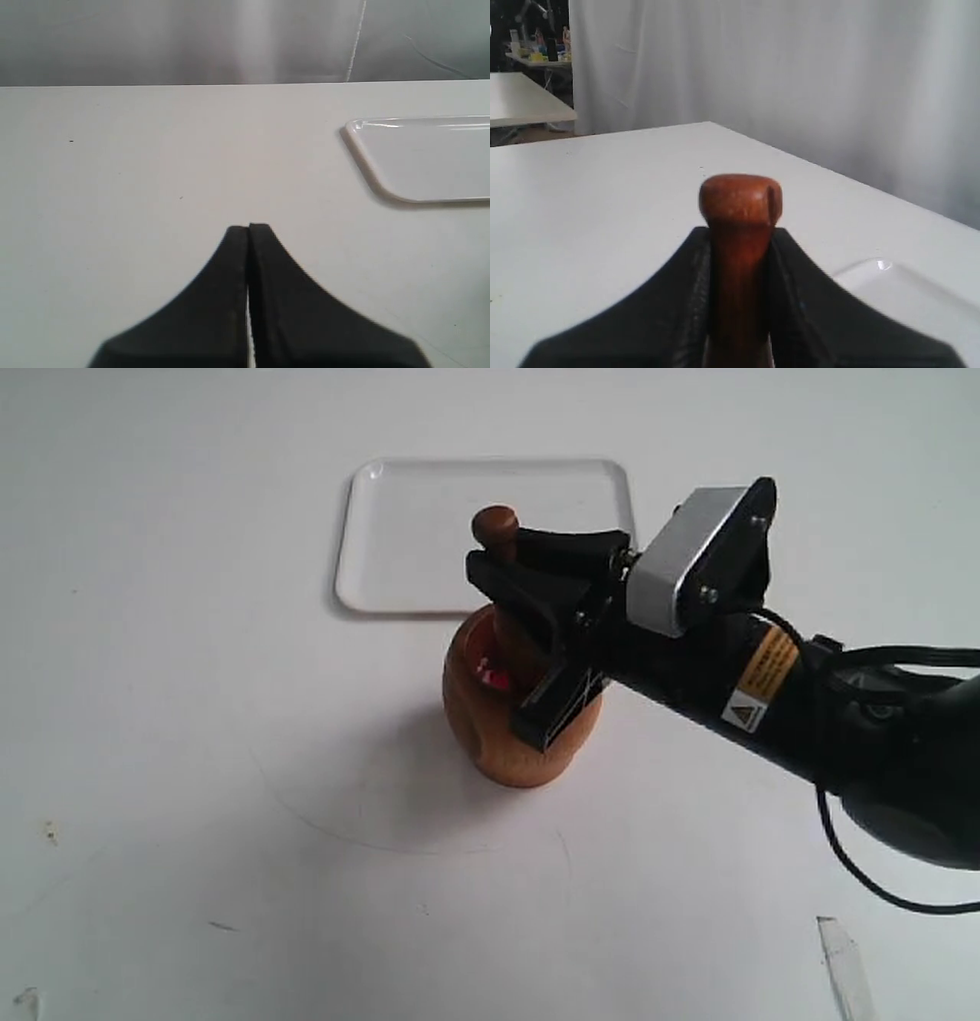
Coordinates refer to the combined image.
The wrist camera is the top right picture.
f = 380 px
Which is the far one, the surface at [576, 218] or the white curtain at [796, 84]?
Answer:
The white curtain at [796, 84], by depth.
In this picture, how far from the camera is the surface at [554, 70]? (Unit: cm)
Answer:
It's about 311.0 cm away.
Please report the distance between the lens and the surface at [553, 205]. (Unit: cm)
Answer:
Depth: 56.2 cm.
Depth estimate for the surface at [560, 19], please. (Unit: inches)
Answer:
Somewhere near 123.7 in.
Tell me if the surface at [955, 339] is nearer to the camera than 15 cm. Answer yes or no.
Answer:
no
